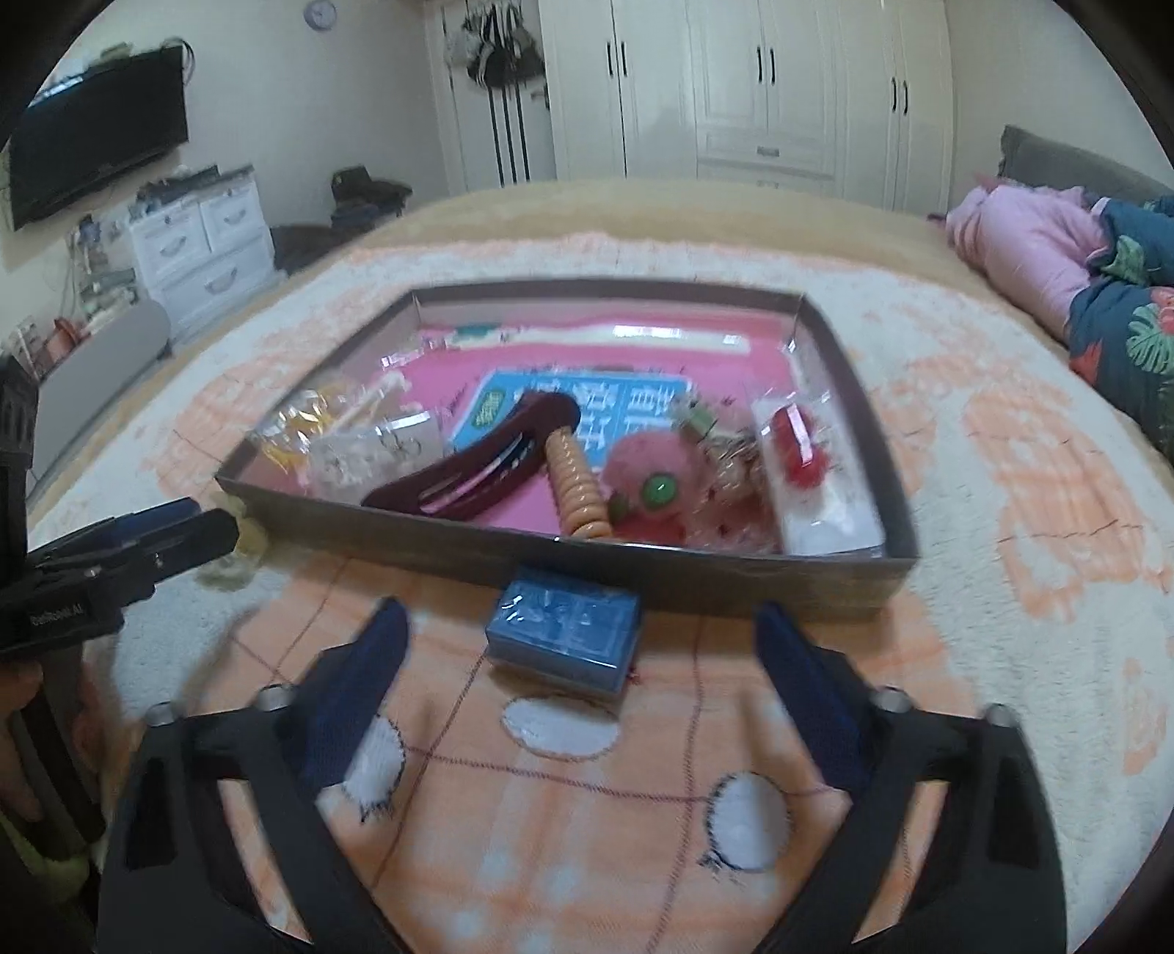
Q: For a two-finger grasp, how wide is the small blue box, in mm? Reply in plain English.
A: The width across the small blue box works out to 44 mm.
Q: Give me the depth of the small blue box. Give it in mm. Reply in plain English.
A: In this image, the depth of the small blue box is roughly 124 mm.
